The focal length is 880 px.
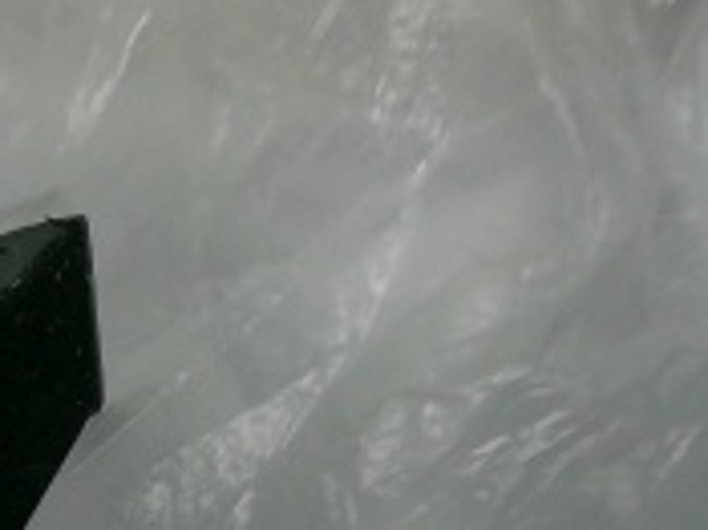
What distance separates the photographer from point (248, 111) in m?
0.16

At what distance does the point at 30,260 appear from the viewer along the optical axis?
3.39 inches

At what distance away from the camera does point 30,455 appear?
0.09 meters

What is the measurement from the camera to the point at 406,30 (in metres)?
0.16

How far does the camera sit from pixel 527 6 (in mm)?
149

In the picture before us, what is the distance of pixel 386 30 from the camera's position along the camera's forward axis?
0.524 ft

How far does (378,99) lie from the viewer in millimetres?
159
